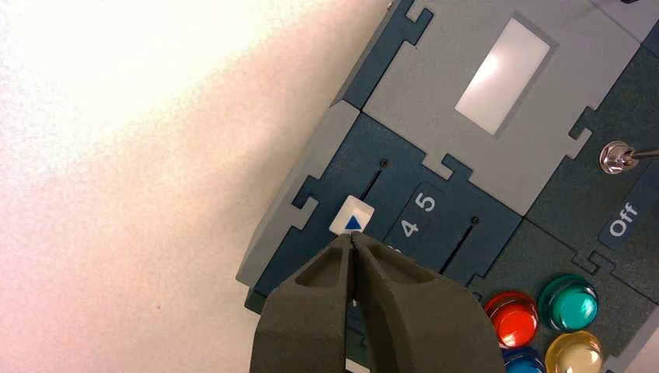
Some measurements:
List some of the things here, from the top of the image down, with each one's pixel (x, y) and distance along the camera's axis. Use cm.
1. white rectangular light: [517, 54]; 15.7 cm
2. green push button: [569, 302]; 17.1 cm
3. red push button: [514, 315]; 16.9 cm
4. yellow push button: [580, 351]; 17.7 cm

